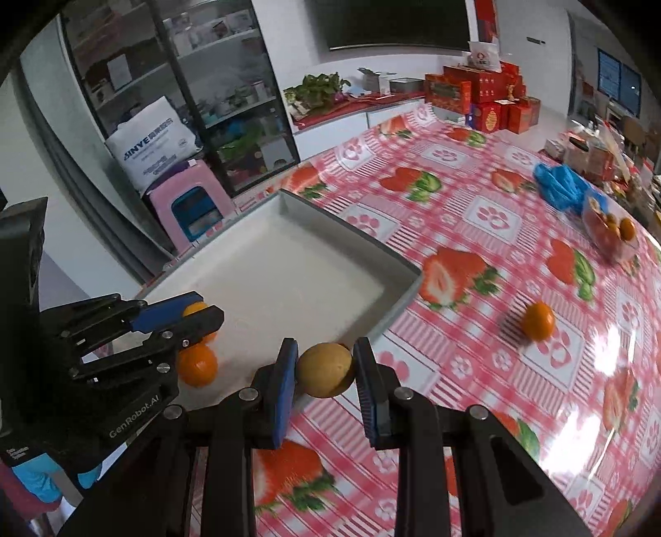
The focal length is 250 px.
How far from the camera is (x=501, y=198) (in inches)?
11.17

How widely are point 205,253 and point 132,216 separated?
889mm

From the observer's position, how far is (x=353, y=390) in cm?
18.7

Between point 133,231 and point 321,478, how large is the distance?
1130 mm

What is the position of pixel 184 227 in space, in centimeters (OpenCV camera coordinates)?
(-61.2, -24.1, 97.6)

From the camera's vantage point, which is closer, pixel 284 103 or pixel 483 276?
pixel 483 276

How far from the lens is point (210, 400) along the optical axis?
19.4cm

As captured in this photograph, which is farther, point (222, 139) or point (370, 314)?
point (222, 139)

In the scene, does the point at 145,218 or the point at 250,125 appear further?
the point at 250,125

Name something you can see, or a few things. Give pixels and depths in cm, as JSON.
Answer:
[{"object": "bench", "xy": [475, 372], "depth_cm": 17.1}, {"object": "tan fruit", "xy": [325, 371], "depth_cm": 10.1}]

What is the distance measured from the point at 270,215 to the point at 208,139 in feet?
3.75

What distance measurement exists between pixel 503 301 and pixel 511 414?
0.353 feet

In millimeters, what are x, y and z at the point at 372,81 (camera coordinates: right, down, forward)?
(360, -1488, 1419)

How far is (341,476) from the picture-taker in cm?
14.6

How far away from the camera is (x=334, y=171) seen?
0.36m

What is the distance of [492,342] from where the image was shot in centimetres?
18.2

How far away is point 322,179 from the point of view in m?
0.35

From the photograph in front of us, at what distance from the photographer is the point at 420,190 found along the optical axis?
31.6 cm
